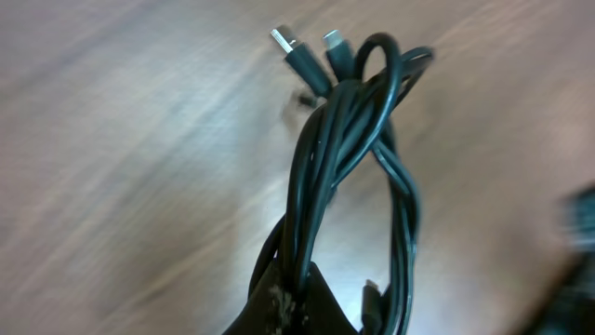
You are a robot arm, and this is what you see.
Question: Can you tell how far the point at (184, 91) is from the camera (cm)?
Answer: 30.0 cm

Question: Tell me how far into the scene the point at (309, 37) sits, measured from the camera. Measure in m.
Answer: 0.336 m

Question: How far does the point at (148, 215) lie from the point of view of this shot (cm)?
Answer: 28.8 cm

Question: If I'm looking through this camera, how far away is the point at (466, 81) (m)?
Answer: 0.392 m

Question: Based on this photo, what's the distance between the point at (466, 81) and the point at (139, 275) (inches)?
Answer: 17.4 in

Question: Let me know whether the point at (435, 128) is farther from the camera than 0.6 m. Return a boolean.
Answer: False

